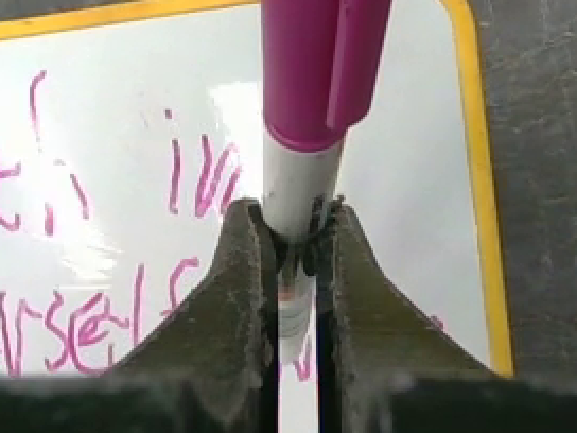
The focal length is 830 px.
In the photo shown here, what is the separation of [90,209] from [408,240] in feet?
0.34

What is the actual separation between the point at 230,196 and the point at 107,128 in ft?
0.15

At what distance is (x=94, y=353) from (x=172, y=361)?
0.693ft

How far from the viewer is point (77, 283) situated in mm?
282

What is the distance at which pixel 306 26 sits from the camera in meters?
0.08

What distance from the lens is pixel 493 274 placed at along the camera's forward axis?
0.23 metres

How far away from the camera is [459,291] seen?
0.24 meters

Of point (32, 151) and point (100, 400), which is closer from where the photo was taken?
point (100, 400)

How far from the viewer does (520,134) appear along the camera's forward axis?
34.6 cm

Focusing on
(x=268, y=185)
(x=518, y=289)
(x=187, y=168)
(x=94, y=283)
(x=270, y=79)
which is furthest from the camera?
(x=518, y=289)

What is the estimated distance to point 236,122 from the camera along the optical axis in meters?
0.25

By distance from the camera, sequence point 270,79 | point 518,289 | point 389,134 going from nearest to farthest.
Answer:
point 270,79, point 389,134, point 518,289

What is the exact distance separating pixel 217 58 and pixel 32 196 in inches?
3.25

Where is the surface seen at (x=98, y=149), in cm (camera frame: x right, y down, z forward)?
(-6.0, -2.1, 26.5)

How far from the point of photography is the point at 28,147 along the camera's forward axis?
0.894 ft

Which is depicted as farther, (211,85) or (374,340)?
(211,85)

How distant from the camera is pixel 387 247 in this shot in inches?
9.44

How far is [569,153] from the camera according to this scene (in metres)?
0.34

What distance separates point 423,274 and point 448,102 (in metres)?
0.05

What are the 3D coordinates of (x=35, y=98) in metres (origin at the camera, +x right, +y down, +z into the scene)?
(-0.082, -0.038, 0.267)

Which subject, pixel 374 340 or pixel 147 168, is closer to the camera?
pixel 374 340

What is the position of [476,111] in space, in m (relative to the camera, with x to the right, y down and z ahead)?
(0.051, -0.029, 0.224)

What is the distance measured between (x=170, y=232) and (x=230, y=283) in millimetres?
156
